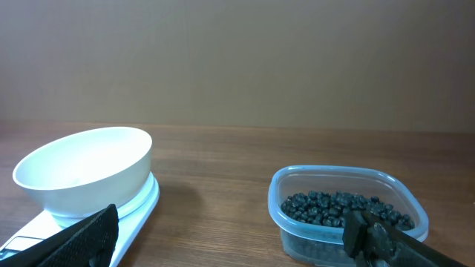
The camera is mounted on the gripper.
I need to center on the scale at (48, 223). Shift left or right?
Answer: Left for the scale at (48, 223).
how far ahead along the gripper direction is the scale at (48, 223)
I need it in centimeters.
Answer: Estimated 16.7cm.
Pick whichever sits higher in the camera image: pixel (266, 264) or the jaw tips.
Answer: In the camera image, the jaw tips appear higher than pixel (266, 264).
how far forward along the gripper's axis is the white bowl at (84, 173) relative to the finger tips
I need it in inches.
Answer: 10.0in along the approach axis.
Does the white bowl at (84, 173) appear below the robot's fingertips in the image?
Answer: No.
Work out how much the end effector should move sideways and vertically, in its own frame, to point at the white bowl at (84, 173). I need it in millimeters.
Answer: Move 246mm to the left and 150mm down.
